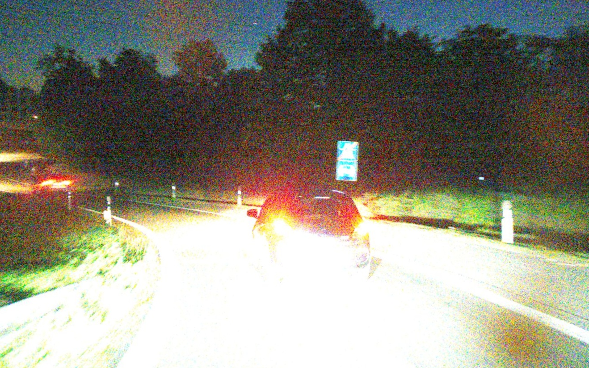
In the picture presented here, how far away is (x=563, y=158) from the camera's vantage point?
175 ft

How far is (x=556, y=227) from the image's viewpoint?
34.8m

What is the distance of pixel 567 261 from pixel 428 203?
27.3m

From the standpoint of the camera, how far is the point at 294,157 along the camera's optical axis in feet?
138

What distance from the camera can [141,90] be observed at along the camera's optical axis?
260 ft

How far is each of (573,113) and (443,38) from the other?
1699 centimetres

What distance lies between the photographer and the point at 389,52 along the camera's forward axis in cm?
3541

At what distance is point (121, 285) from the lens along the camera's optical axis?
363 inches

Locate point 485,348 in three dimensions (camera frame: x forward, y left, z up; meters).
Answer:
(6.86, -1.84, -1.51)

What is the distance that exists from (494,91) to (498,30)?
4382 mm

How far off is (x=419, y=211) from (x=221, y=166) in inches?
1545

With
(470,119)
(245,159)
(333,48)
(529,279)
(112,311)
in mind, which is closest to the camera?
(112,311)

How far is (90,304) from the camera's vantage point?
26.5 feet

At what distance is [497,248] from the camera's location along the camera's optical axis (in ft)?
54.6

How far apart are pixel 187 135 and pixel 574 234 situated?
5529 cm

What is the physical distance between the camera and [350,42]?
42.9 meters

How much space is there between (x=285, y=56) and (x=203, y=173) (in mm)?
32802

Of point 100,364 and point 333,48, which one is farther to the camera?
point 333,48

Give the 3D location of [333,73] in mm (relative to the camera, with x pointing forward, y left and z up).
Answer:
(43941, -2398, 6439)

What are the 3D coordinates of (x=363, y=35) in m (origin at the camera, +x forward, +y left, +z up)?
(44.40, -4.25, 8.72)

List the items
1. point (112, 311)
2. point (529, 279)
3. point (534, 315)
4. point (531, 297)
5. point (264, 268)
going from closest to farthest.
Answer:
point (112, 311) < point (534, 315) < point (531, 297) < point (529, 279) < point (264, 268)

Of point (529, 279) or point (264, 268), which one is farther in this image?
point (264, 268)

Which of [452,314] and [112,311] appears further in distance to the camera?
[452,314]
